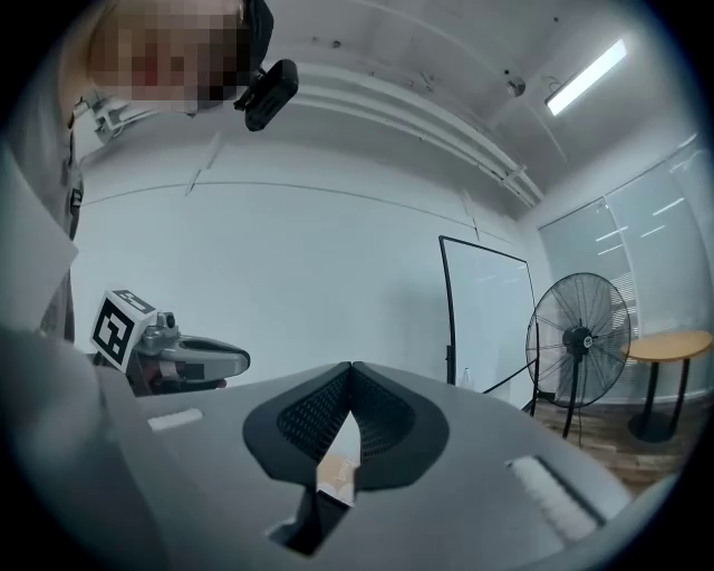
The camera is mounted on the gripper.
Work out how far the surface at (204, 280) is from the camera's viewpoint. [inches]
28.4

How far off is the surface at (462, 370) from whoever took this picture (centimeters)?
68.8

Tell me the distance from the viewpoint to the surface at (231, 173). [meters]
0.897

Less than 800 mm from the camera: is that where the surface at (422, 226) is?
No

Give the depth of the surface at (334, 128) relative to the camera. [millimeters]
1304

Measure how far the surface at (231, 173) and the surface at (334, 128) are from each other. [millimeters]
1066

